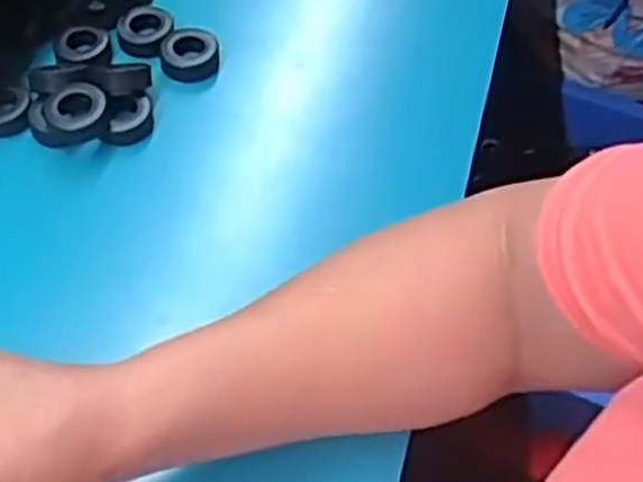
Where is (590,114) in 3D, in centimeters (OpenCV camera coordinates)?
(24.6, -12.2, 87.3)

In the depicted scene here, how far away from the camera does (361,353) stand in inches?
14.48

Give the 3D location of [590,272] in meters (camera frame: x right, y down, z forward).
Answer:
(0.094, 0.010, 0.340)

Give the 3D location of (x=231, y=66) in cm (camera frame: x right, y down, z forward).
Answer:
(-5.9, -11.4, 56.0)

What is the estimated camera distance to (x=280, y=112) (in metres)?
0.528

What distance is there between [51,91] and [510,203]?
275 mm

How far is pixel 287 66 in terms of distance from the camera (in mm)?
569

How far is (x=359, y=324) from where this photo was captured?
36.4 cm

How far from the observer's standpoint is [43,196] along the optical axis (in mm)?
502

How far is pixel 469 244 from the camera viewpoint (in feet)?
1.267

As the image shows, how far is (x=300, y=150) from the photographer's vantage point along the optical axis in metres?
0.527

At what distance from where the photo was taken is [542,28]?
2.780 ft

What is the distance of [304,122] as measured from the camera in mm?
531
